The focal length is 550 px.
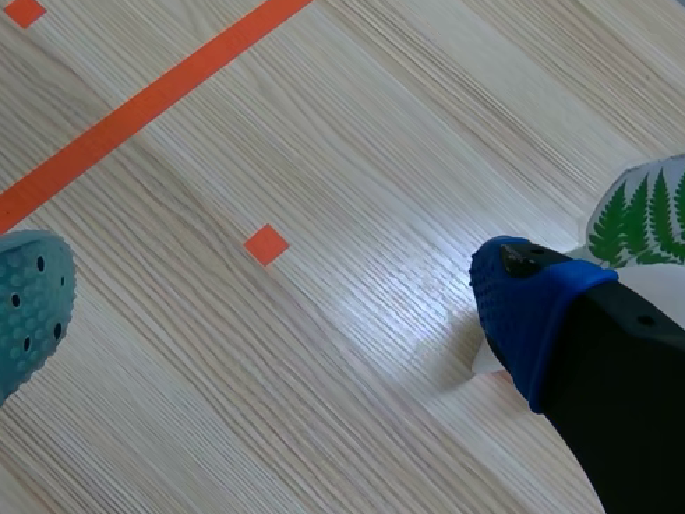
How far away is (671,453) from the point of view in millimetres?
72

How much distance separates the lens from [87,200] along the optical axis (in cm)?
30.9

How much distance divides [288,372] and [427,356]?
82mm

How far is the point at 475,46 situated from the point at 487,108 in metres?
0.051

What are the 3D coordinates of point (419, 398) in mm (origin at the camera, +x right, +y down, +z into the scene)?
(44, 81, 315)

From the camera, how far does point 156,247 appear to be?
1.016 feet

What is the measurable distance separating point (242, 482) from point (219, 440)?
24 mm

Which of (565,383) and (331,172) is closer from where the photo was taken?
(565,383)

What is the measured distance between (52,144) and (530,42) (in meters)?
0.341

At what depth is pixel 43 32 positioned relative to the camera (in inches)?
13.14

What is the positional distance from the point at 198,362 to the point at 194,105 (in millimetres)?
160

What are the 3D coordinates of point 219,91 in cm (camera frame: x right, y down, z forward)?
(-7.9, -10.7, 34.6)

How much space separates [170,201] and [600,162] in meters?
0.295

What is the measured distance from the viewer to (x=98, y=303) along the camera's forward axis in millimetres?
295

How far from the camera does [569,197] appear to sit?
1.231 ft

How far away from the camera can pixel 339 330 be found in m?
0.317

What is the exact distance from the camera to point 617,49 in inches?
16.72

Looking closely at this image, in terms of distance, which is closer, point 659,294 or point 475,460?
point 659,294

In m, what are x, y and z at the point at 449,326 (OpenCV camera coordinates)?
(0.064, 0.041, 0.331)

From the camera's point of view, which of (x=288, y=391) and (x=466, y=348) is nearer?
(x=288, y=391)

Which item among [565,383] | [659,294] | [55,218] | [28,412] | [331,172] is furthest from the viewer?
[331,172]

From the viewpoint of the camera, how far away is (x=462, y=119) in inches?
14.84

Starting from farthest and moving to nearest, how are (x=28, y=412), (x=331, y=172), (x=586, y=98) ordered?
(x=586, y=98)
(x=331, y=172)
(x=28, y=412)
